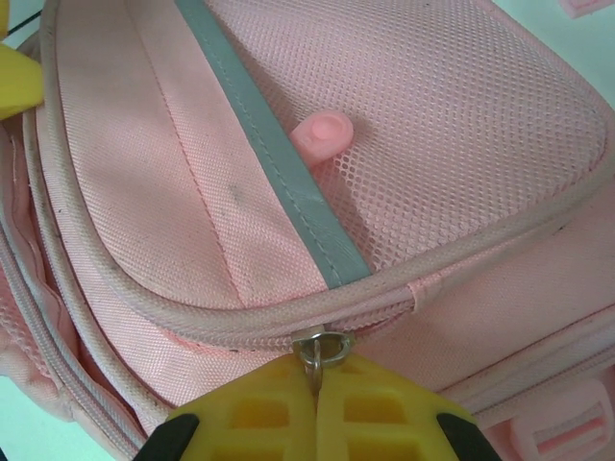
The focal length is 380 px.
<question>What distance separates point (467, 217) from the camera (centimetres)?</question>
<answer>10.1</answer>
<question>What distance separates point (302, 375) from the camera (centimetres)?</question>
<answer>7.8</answer>
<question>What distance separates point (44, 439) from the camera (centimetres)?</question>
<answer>21.3</answer>
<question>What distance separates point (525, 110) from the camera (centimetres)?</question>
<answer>11.3</answer>
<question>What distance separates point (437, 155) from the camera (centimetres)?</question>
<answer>11.2</answer>
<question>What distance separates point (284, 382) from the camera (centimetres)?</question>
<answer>7.5</answer>
